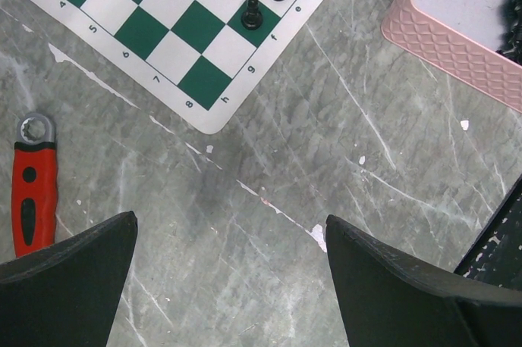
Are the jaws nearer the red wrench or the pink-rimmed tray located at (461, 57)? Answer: the red wrench
